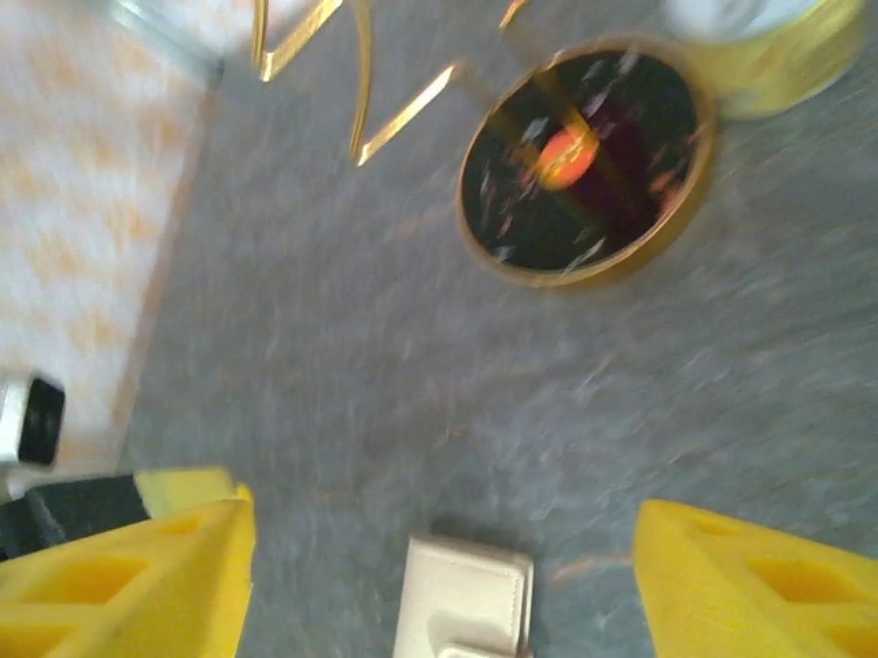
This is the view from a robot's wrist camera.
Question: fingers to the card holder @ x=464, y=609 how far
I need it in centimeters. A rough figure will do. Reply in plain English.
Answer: The fingertips are 21 cm from the card holder @ x=464, y=609.

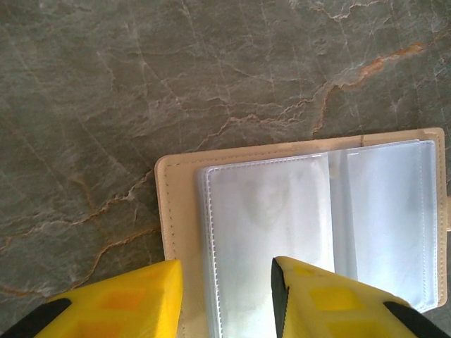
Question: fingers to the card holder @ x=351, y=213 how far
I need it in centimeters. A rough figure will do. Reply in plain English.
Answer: The fingertips are 7 cm from the card holder @ x=351, y=213.

